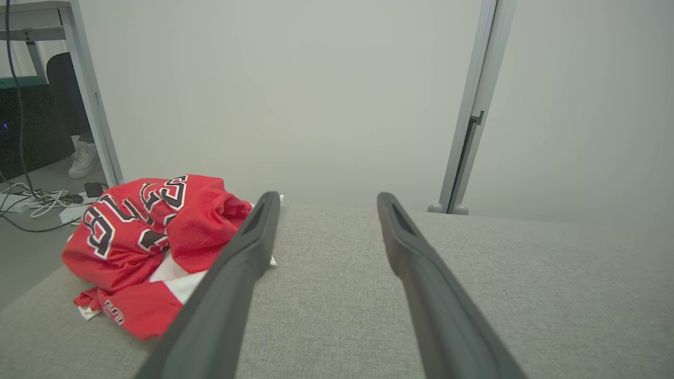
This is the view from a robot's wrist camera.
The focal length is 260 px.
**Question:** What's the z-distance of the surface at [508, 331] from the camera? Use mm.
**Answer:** 232 mm

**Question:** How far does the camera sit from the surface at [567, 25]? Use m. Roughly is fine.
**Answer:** 0.53 m

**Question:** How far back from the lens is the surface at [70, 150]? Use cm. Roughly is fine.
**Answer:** 146 cm

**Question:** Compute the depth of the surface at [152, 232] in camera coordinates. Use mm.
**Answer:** 253 mm

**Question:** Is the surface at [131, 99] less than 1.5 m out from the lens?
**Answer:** yes

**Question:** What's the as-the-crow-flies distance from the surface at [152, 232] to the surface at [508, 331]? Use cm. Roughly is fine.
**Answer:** 35 cm

